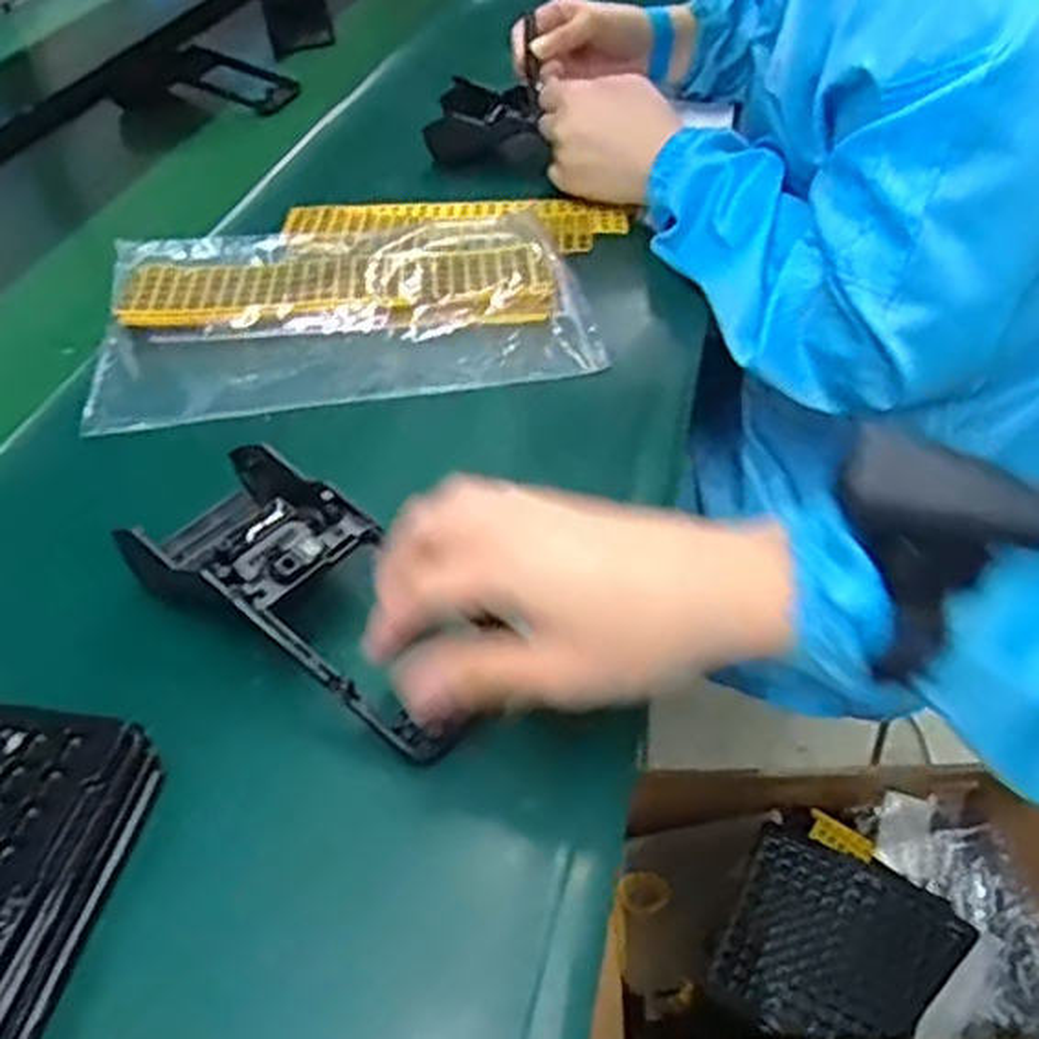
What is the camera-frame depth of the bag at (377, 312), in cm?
65.0
